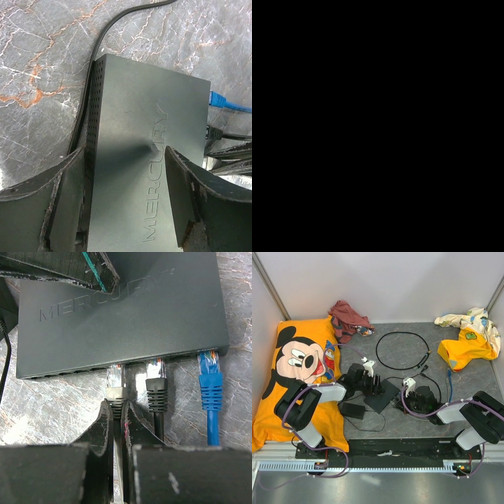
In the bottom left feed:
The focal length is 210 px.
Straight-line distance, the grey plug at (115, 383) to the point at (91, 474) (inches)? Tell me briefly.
4.0 inches
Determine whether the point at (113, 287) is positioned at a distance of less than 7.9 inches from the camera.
Yes.
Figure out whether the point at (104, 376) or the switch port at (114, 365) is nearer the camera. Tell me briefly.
The switch port at (114, 365) sits closer.
